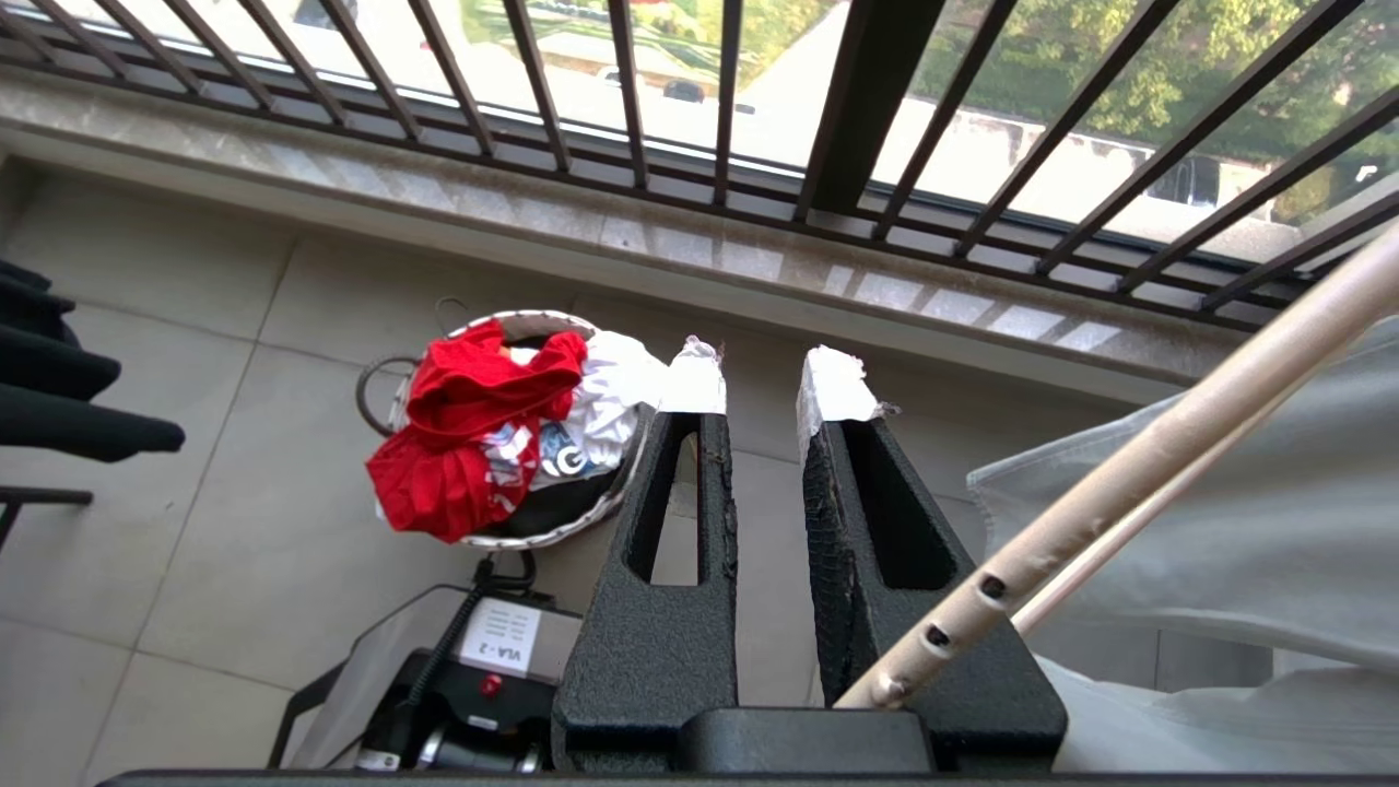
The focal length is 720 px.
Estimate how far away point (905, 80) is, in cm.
82.3
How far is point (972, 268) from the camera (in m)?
1.11
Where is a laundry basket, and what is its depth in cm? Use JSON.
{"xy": [531, 324], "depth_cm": 109.9}
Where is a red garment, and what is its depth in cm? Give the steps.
Position in the image: (483, 397)
Edge pixels: (411, 391), (536, 459)
Span in pixels = √((536 − 411)² + (459 − 391)²) = 142 px
Real span ≈ 19.2 cm
Distance = focal length × real span ÷ span in pixels = 720 × 19.2 ÷ 142 = 97.4 cm
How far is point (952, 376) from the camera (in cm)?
138.5
